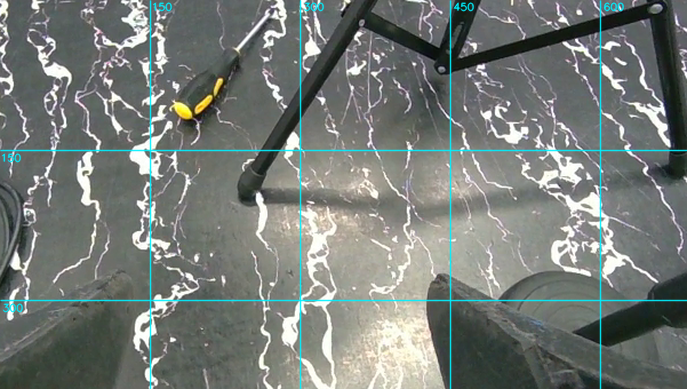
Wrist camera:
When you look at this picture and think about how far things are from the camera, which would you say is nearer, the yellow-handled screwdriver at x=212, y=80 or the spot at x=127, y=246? the spot at x=127, y=246
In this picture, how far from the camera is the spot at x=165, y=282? 36 cm
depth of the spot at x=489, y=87 47 cm
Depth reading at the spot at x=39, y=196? 39 cm
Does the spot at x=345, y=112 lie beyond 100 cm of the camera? no
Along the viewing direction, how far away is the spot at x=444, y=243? 39 cm
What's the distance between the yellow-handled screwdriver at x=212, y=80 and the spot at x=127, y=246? 16 cm
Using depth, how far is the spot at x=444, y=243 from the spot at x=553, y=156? 13 cm
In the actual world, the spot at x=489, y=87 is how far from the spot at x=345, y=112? 14 cm
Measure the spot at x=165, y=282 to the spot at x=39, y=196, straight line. 14 cm
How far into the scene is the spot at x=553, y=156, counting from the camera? 44 cm
